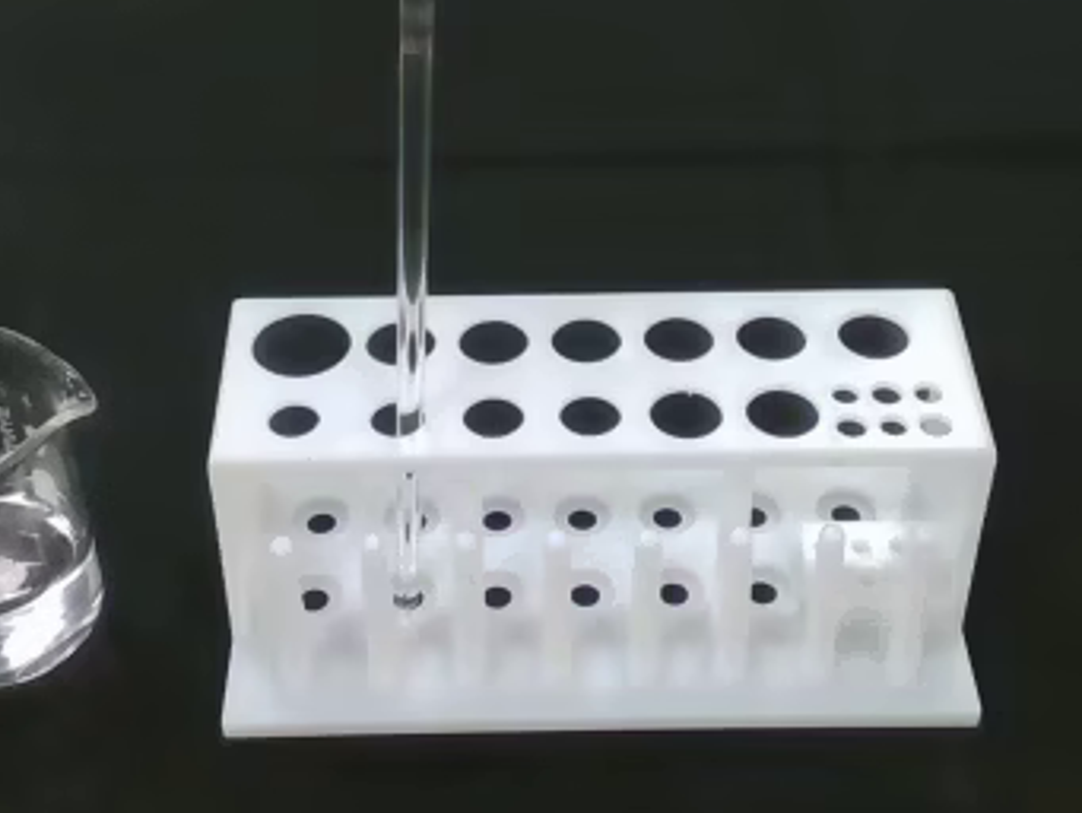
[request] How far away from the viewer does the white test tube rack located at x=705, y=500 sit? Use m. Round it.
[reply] approx. 0.57 metres
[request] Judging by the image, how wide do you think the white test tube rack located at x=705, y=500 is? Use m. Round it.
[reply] approx. 0.13 metres
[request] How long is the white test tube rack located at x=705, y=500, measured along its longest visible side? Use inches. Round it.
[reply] approx. 9 inches
